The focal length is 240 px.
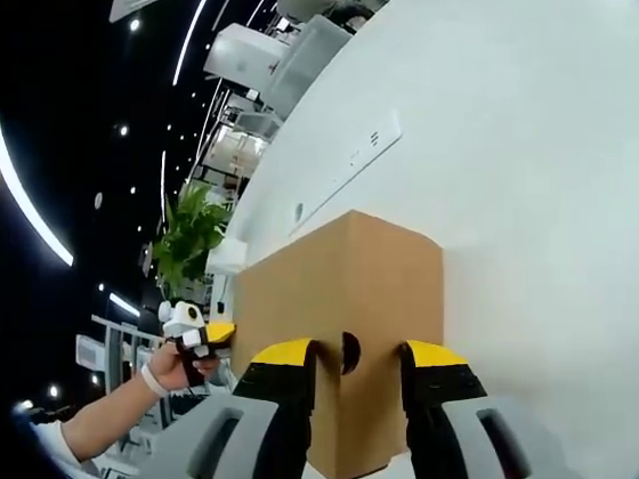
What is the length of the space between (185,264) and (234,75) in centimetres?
476.5

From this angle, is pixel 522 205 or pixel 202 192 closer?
pixel 522 205

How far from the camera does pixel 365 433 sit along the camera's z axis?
0.093 meters

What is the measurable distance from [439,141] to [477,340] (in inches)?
7.11

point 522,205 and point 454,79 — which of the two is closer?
point 522,205

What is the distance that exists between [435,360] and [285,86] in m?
1.001

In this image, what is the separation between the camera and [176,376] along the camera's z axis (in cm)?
30.5

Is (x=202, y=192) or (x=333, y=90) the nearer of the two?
(x=333, y=90)

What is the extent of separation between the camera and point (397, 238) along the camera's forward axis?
0.140 metres

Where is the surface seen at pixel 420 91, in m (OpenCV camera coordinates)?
(0.121, -0.185, 0.238)

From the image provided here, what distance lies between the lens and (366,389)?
0.100 m

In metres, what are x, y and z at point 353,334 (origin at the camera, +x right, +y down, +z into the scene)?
(0.015, 0.045, 0.107)

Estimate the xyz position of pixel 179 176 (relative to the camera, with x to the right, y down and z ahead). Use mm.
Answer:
(-3463, -1506, 5028)

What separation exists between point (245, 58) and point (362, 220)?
5044mm

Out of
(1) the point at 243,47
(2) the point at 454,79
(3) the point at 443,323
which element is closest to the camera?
(3) the point at 443,323

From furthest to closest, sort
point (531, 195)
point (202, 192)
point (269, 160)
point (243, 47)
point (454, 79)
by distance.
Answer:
point (243, 47) → point (269, 160) → point (202, 192) → point (454, 79) → point (531, 195)

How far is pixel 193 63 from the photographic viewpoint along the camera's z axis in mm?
3433

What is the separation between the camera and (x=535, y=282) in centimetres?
10.1

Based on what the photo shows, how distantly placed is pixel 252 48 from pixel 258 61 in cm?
30.5

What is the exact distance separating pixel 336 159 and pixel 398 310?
0.313 metres

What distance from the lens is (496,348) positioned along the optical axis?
0.112 m

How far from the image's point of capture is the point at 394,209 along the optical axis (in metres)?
0.235

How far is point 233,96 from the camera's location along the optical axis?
4214 millimetres
